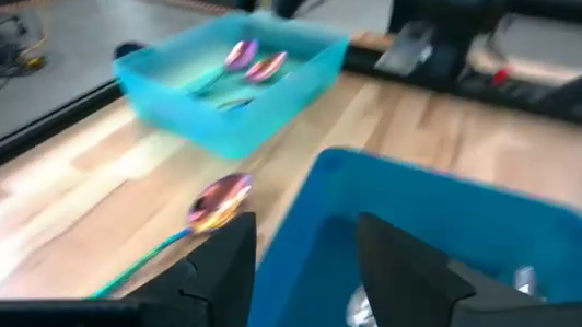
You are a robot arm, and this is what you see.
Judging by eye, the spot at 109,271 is 10.3in from the camera.
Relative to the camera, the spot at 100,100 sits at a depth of 17.1in.
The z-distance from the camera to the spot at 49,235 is 11.2in.
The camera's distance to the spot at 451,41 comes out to 18.2in.
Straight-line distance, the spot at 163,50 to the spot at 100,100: 4.0in.
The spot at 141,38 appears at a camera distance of 108.4in.
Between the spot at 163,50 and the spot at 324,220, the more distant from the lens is the spot at 163,50.
